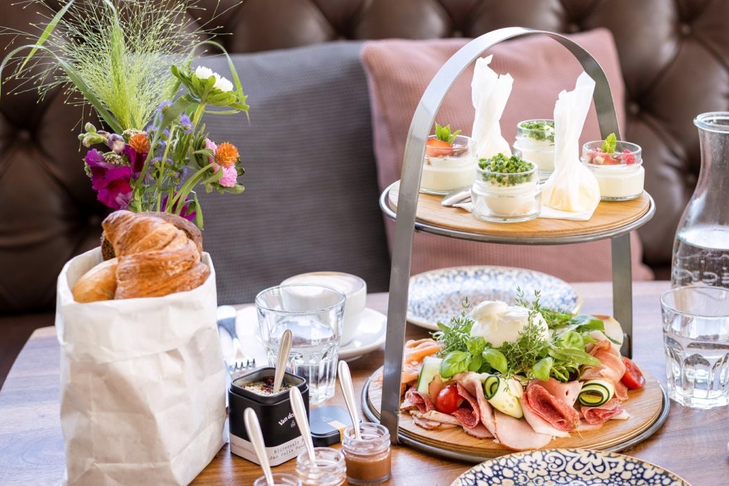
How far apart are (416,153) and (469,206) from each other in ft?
0.51

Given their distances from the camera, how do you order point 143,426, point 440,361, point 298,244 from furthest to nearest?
point 298,244, point 440,361, point 143,426

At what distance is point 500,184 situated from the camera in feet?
3.95

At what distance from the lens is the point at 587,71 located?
4.72 feet

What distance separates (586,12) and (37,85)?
52.7 inches

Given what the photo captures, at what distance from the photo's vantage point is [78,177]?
2.30 meters

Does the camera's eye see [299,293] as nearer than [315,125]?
Yes

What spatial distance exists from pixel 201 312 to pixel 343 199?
112cm

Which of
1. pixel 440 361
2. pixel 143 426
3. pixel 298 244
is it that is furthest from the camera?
pixel 298 244

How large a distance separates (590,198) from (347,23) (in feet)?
4.28

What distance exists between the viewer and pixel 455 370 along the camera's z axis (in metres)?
1.29

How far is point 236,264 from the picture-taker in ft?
7.06

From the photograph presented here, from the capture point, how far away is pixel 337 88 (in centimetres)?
225

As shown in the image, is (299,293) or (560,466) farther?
(299,293)

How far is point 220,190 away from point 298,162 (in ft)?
2.56

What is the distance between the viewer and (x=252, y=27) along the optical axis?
2.39 m

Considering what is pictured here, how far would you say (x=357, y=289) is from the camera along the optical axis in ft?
5.12

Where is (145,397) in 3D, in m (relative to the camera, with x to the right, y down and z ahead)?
(-0.24, 0.17, 1.10)

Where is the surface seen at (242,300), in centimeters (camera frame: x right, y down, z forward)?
(-26, 12, 215)

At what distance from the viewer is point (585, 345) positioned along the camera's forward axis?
1358 mm

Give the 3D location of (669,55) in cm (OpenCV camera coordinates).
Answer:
(78, -48, 248)

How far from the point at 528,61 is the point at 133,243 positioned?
1313 mm
